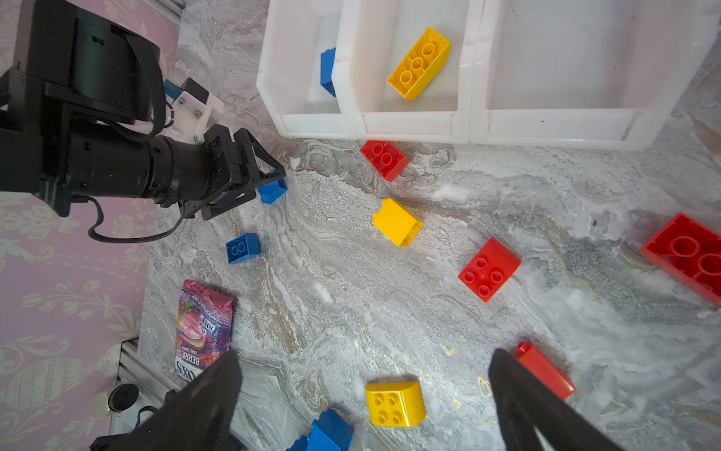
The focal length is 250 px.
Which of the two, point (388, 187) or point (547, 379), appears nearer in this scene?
point (547, 379)

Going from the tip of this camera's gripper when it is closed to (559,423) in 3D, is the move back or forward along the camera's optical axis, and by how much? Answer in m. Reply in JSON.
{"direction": "back", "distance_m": 0.032}

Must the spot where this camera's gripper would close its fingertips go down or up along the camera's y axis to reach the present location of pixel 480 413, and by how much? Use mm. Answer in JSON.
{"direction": "down", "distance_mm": 122}

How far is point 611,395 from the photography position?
0.657ft

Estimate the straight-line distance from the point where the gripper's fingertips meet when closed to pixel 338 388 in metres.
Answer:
0.263

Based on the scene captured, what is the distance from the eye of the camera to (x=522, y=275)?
0.234m

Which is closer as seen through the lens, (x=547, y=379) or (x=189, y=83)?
(x=547, y=379)

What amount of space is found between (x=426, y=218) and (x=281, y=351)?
0.267m

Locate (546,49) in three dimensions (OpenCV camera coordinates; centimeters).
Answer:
(17.0, -14.8, 23.4)

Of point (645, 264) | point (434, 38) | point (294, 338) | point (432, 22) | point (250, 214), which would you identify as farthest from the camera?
point (250, 214)

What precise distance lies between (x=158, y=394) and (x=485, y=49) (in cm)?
72.1

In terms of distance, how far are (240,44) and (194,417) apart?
537 mm

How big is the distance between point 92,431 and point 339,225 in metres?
0.725

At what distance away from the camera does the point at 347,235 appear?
322 mm

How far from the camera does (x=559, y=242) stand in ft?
0.730

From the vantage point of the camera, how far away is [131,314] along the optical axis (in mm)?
581

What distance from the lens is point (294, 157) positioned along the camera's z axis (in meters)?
0.373

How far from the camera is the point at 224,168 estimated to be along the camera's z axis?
0.876 feet

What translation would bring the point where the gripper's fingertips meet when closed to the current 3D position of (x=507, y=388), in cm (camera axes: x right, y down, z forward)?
(4.8, 0.0, -1.3)

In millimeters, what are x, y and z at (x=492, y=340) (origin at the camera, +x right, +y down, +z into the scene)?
(123, 107, 241)

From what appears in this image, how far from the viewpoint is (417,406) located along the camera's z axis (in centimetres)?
25.7

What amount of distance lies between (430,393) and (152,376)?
22.15 inches

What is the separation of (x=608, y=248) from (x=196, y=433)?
0.287 meters

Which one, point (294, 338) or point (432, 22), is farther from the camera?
point (294, 338)

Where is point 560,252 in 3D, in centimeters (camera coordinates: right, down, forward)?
(17.3, 2.7, 22.2)

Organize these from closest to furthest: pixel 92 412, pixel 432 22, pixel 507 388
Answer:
pixel 507 388 < pixel 432 22 < pixel 92 412

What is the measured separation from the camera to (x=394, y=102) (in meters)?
0.302
